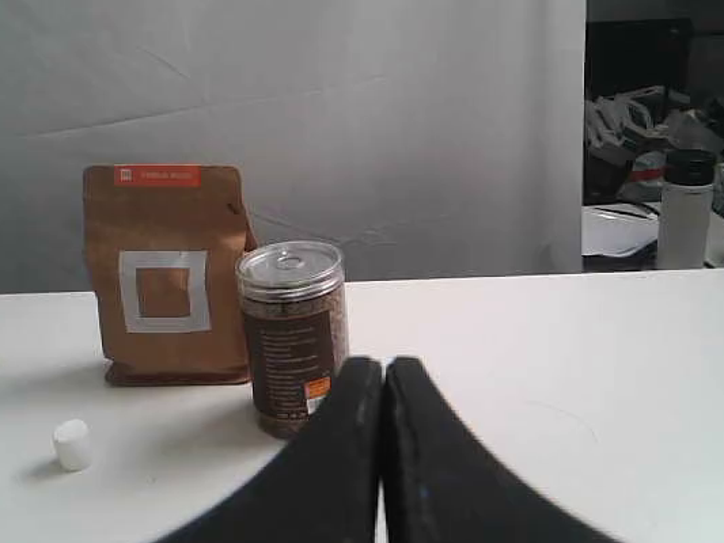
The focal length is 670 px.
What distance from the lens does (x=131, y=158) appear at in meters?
0.937

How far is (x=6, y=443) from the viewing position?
1.652 ft

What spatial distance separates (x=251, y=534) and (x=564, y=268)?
95.6 cm

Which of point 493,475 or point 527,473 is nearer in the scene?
point 493,475

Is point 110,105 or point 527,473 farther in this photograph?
point 110,105

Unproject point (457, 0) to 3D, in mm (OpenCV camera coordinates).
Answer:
(119, -339, 831)

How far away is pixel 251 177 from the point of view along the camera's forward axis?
3.091 feet

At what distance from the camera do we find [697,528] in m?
0.389

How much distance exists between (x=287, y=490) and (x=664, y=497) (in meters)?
0.407

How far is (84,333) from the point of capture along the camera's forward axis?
26.04 inches

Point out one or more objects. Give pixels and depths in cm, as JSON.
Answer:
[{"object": "tin can", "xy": [294, 334], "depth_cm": 45.3}]

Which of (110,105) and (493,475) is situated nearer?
(493,475)

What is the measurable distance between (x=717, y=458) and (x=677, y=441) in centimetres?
2.6

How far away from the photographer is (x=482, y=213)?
0.944 metres

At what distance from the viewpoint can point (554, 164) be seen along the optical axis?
2.961 ft

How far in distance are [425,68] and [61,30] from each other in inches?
18.65

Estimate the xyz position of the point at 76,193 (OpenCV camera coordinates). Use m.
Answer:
(-0.404, -0.111, 0.959)

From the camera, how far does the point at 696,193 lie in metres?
1.027
